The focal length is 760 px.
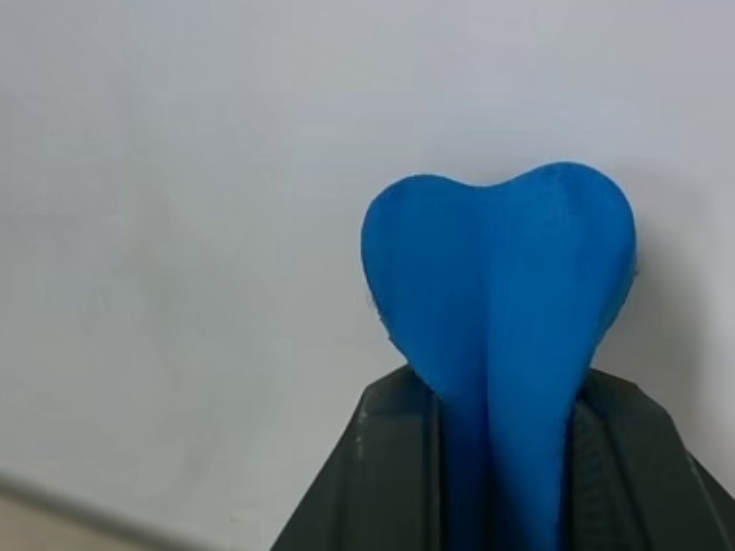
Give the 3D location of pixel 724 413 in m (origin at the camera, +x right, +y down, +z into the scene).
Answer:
(0.056, 0.022, 0.114)

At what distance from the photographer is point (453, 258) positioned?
9.1 centimetres

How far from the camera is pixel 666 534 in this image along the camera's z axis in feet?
0.205

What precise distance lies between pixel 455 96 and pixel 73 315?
8.7 cm

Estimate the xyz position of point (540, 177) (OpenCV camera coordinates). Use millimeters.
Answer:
(21, -12, 90)

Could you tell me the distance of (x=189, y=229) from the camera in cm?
13.2

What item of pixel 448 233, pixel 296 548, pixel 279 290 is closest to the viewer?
pixel 296 548

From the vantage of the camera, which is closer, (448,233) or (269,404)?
(448,233)

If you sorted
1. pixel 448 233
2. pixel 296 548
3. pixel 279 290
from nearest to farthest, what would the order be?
pixel 296 548
pixel 448 233
pixel 279 290

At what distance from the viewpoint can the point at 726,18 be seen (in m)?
0.094

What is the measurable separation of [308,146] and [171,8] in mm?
28

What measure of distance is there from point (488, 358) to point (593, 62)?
4.4 cm

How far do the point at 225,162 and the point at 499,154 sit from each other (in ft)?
0.145

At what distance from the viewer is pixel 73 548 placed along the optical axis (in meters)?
0.178

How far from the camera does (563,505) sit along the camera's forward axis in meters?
0.080

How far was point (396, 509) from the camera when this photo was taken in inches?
2.59

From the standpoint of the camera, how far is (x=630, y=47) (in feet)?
0.325

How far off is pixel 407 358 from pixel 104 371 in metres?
0.090

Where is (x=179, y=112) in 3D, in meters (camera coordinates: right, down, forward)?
(-0.030, -0.026, 0.123)

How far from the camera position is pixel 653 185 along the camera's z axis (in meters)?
0.105

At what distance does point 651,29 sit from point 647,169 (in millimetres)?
19

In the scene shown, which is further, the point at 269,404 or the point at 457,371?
the point at 269,404
